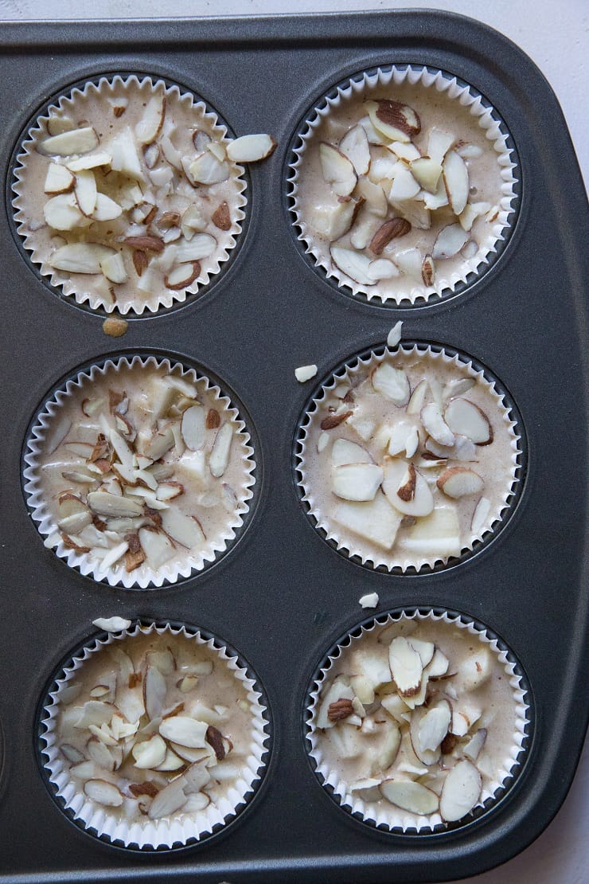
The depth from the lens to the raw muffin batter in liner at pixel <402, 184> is 13.1in.
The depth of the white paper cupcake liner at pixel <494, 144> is 13.2in.
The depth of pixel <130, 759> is 13.5in.
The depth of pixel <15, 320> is 13.0in.
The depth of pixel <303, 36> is 12.8in.
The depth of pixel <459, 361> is 13.2in.
